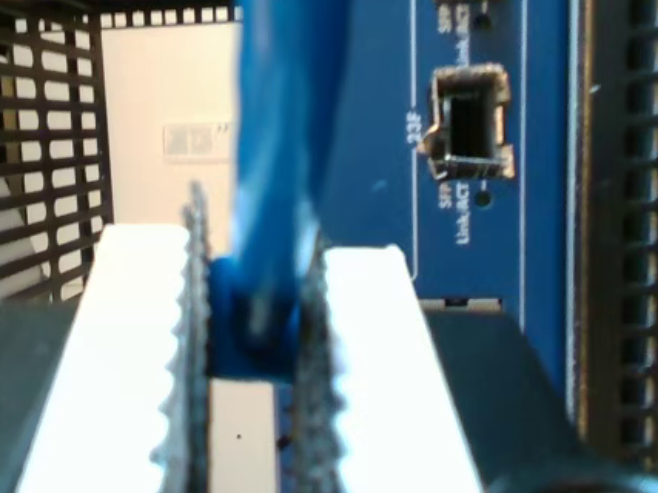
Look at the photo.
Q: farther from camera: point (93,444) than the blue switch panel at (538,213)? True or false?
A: false
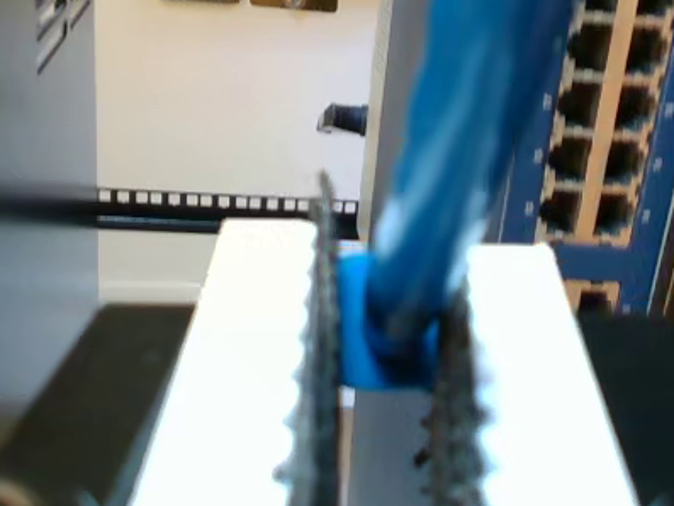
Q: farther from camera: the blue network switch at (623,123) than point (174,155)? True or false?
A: false
